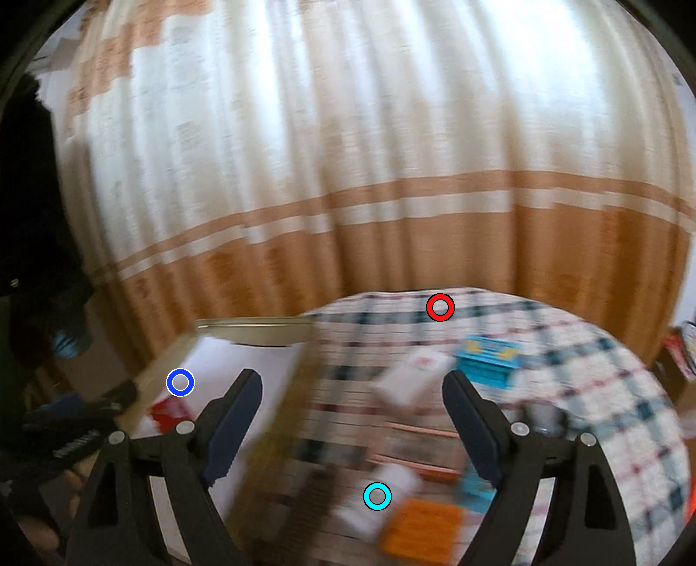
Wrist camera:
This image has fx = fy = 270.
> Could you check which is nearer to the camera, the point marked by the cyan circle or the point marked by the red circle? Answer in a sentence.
Comparing the point marked by the cyan circle and the point marked by the red circle, the smaller distance from the camera belongs to the point marked by the cyan circle.
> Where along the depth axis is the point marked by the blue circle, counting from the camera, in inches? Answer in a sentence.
The point marked by the blue circle lies at roughly 11.3 in from the camera.
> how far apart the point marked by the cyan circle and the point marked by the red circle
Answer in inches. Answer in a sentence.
A straight line from the point marked by the cyan circle to the point marked by the red circle would be 11.4 in long.
